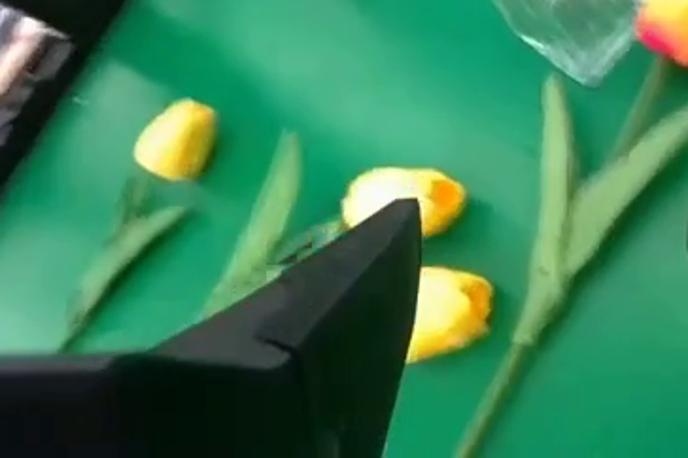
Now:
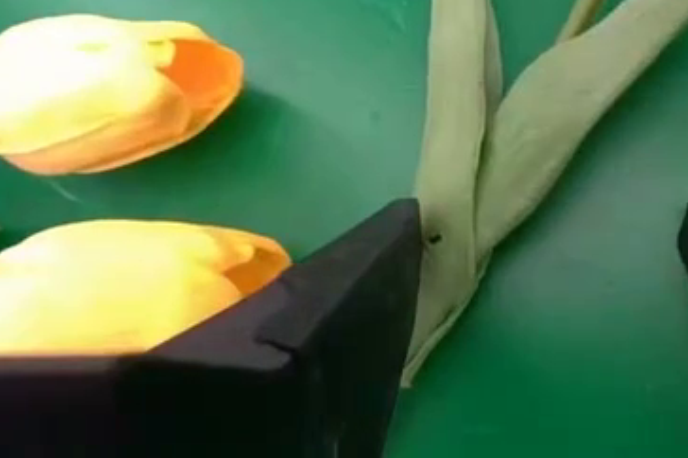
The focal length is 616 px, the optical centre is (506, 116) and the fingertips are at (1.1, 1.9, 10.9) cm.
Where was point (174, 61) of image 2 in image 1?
[432, 191]
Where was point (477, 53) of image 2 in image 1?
[562, 175]
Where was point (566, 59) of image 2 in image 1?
[607, 176]
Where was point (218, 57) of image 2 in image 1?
[451, 188]
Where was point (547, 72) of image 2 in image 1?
[597, 183]
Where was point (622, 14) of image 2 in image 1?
[635, 152]
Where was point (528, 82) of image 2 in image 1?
[586, 189]
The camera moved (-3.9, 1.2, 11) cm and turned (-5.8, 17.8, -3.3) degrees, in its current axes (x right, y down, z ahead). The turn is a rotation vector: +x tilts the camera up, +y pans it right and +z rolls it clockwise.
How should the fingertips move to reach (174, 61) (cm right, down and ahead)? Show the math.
Same point in image 1: (432, 191)
Lens distortion: small
With the camera's turn undone = (432, 191) rotated by (5.8, -17.8, 3.3) degrees = (222, 121)
Parallax in y = 121 − 61 = 60 px
Pixels from centre = 121 − 116 = 5 px
Depth = (focal length × move down − pixels from centre × move ahead) ÷ parallax = (616 × 1.2 − 5 × 11) ÷ 60 = (739.2 − 55) ÷ 60 = 684.2 ÷ 60 = 11.4 cm
Right of the camera = (x − centre x) × depth ÷ focal length = (174 − 506) × 11.4 ÷ 616 = -6.1 cm
Down from the camera = (y − centre y) × depth ÷ focal length = (61 − 116) × 11.4 ÷ 616 = -1.0 cm
Offset = (right, down, depth) − fingertips = (-6.1, -1.0, 11.4) − (1.1, 1.9, 10.9) = (-7.2, -2.9, 0.5) cm
Between the fingers? no
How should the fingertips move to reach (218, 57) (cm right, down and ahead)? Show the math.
Same point in image 1: (451, 188)
Lens distortion: small
With the camera's turn undone = (451, 188) rotated by (5.8, -17.8, 3.3) degrees = (244, 119)
Parallax in y = 119 − 57 = 62 px
Pixels from centre = 119 − 116 = 3 px
Depth = (focal length × move down − pixels from centre × move ahead) ÷ parallax = (616 × 1.2 − 3 × 11) ÷ 62 = (739.2 − 33) ÷ 62 = 706.2 ÷ 62 = 11.4 cm
Right of the camera = (x − centre x) × depth ÷ focal length = (218 − 506) × 11.4 ÷ 616 = -5.3 cm
Down from the camera = (y − centre y) × depth ÷ focal length = (57 − 116) × 11.4 ÷ 616 = -1.1 cm
Offset = (right, down, depth) − fingertips = (-5.3, -1.1, 11.4) − (1.1, 1.9, 10.9) = (-6.4, -3.0, 0.5) cm
Between the fingers? no
